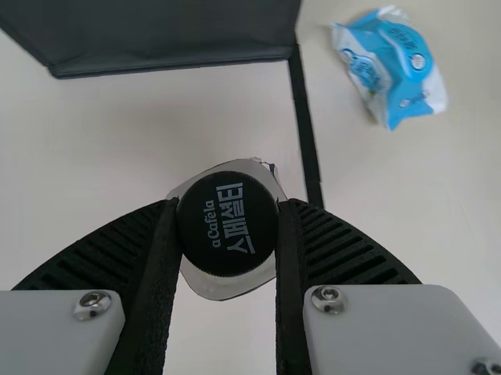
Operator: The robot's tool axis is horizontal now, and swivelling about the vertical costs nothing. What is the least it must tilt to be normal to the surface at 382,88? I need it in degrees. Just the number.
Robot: 13
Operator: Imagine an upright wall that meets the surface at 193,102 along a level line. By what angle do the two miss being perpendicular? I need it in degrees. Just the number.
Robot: 0
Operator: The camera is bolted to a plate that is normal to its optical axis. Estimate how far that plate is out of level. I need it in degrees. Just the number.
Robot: 12
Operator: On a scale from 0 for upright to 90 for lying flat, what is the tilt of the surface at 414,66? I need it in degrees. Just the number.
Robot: 72
